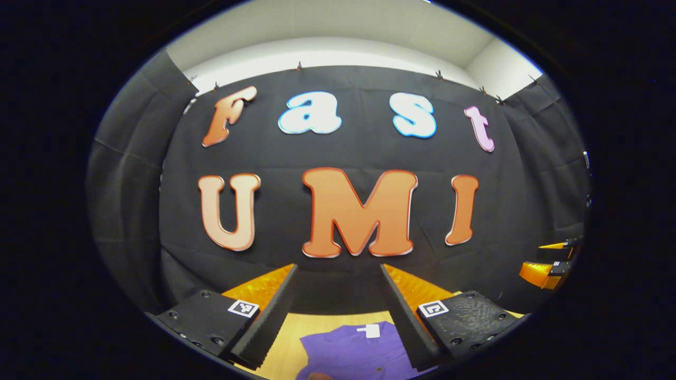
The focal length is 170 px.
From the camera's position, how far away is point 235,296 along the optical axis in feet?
0.226
